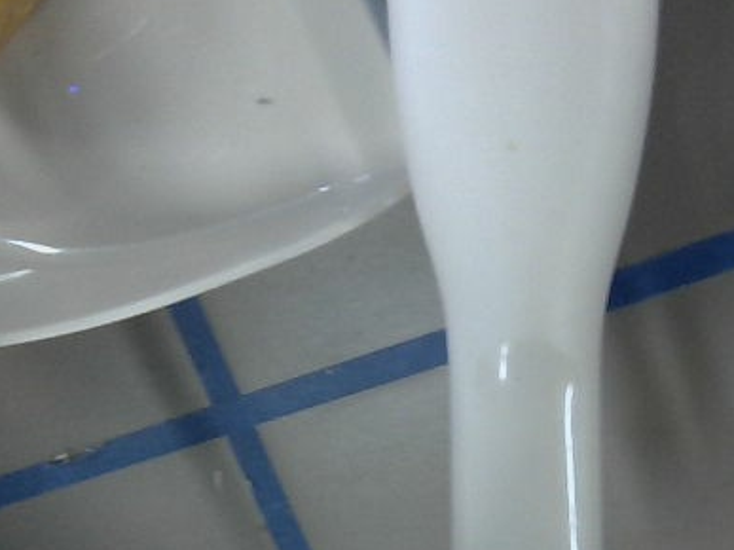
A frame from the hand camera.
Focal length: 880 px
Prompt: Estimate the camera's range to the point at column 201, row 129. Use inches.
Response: approximately 9 inches

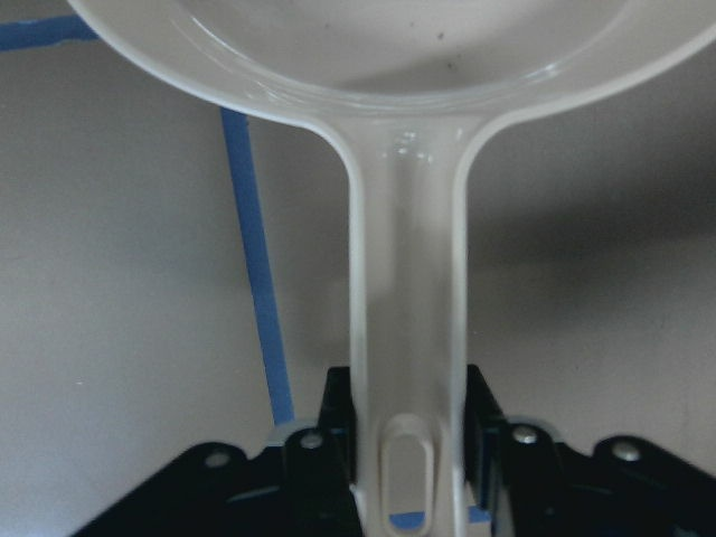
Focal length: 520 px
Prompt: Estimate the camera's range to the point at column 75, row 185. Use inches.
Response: approximately 9 inches

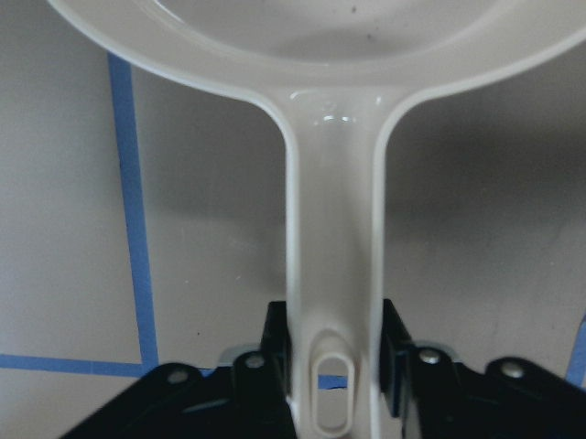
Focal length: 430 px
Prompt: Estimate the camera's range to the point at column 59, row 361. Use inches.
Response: approximately 10 inches

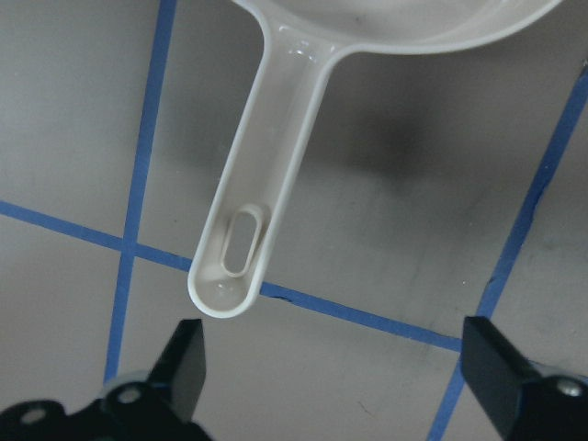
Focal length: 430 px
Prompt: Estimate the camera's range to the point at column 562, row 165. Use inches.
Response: approximately 10 inches

